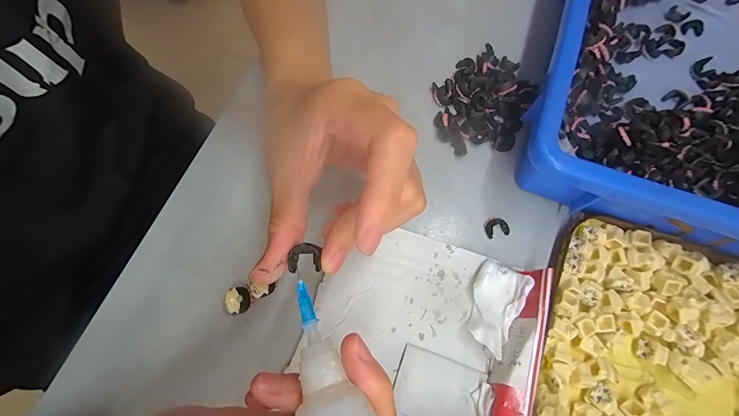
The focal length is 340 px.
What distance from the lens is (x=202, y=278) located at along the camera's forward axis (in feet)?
0.727

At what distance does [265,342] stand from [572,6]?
293 mm

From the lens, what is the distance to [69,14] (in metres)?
0.232

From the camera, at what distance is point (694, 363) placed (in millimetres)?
196

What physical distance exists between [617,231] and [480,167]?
9.8 centimetres

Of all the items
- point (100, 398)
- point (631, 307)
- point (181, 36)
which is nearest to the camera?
point (100, 398)

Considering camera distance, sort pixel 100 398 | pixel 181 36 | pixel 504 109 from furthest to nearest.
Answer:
1. pixel 181 36
2. pixel 504 109
3. pixel 100 398

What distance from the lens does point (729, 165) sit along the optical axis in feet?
0.785

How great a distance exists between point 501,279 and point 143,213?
310 millimetres

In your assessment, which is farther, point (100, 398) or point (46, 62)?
point (46, 62)

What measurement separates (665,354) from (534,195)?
12.0cm

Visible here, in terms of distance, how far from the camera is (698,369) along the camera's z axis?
0.195 metres

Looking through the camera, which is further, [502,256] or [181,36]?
[181,36]

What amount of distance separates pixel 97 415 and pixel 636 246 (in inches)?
13.31

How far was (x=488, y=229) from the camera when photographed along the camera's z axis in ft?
0.775

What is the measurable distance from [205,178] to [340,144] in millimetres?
116

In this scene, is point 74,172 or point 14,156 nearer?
point 14,156

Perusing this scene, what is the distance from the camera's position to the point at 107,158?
0.930ft

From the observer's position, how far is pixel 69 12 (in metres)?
0.231

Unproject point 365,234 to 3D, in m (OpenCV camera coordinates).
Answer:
(-0.001, 0.009, 0.119)

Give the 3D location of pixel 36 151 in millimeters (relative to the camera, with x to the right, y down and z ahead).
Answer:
(-233, -40, 235)

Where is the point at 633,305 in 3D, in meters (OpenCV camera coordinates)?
(0.165, 0.061, 0.211)

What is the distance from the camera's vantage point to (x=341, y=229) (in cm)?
14.1
